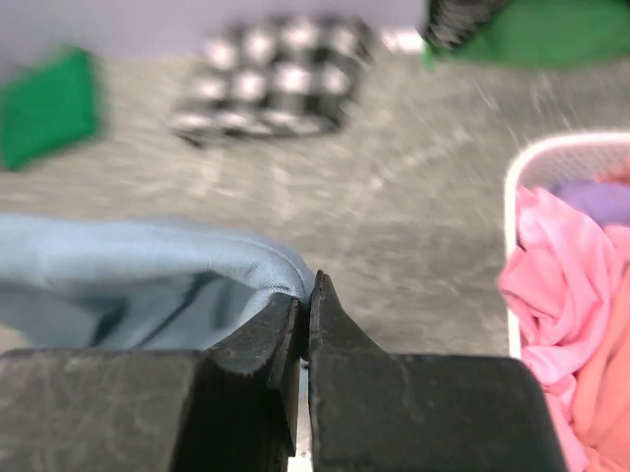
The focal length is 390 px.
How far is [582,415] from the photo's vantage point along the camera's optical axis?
349 mm

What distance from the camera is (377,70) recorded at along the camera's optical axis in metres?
0.626

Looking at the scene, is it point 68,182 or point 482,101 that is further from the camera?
point 68,182

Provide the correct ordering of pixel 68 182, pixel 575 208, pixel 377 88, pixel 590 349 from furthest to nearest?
pixel 68 182, pixel 377 88, pixel 575 208, pixel 590 349

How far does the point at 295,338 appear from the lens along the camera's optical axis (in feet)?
0.279

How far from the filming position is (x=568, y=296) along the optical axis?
1.176 ft

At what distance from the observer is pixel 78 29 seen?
0.713 metres

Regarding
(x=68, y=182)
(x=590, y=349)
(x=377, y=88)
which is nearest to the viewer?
(x=590, y=349)

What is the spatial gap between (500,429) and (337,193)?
0.540 m

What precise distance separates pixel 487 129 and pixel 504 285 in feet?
0.915

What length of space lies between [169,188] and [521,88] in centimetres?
56.1

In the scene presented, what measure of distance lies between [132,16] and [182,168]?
0.961 feet

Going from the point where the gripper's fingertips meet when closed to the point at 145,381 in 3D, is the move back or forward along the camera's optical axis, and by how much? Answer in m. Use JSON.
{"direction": "back", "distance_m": 0.117}

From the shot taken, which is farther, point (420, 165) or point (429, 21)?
point (420, 165)

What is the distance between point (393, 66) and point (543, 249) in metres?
0.387

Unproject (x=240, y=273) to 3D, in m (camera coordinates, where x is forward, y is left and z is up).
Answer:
(0.136, 0.029, -0.014)

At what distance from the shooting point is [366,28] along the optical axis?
24.55 inches

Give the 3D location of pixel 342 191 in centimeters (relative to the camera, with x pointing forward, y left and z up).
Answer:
(56.3, -2.8, 6.2)

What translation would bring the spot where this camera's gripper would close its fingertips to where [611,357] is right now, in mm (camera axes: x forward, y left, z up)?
(203, -271, -95)

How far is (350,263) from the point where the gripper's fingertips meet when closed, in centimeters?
37.8

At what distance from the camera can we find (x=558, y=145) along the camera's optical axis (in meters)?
0.433

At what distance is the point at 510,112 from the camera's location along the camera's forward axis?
554mm

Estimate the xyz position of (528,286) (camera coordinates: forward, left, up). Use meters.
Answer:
(0.365, -0.194, -0.050)

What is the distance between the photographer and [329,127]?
0.587 meters

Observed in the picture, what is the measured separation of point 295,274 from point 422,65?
58.0 cm

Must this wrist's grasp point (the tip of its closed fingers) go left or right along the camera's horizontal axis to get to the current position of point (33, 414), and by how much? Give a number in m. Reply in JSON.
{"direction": "left", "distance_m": 0.018}

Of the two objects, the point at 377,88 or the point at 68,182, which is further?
the point at 68,182
